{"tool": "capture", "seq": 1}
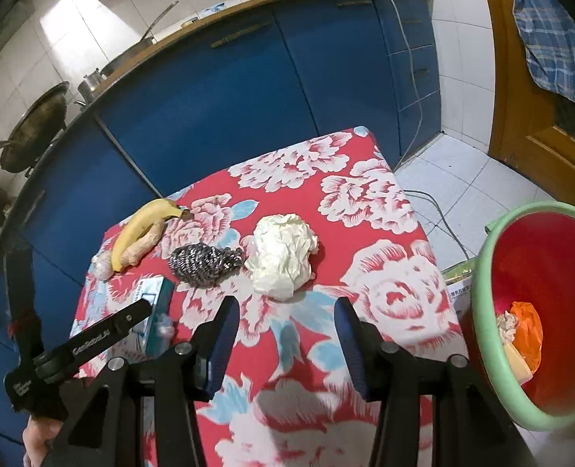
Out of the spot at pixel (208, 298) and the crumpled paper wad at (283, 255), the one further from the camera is the spot at pixel (208, 298).
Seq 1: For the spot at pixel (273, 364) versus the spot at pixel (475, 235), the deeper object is the spot at pixel (475, 235).
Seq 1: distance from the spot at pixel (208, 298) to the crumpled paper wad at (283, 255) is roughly 10.2 centimeters
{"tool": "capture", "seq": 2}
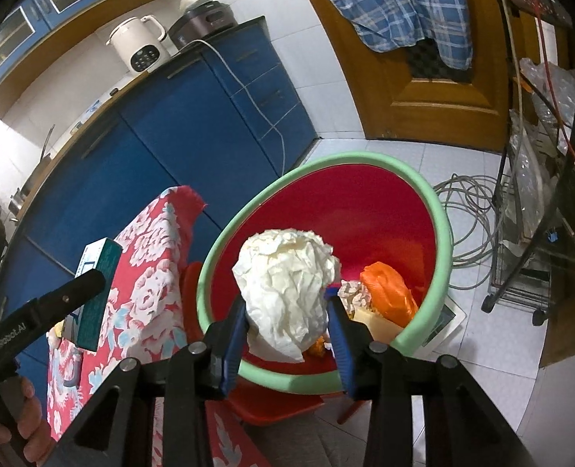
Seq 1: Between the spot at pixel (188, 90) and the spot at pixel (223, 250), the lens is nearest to the spot at pixel (223, 250).
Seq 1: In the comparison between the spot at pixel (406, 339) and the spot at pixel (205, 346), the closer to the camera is the spot at pixel (205, 346).
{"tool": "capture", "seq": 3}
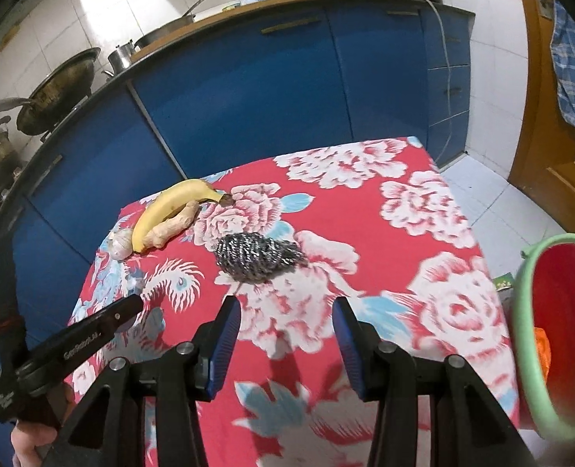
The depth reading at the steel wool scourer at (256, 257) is 19.2 centimeters.
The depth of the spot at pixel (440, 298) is 15.2 centimeters.
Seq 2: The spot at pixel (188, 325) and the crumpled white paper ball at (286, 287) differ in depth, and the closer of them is the crumpled white paper ball at (286, 287).
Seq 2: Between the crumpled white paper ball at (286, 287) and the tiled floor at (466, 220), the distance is 84.3 centimeters.
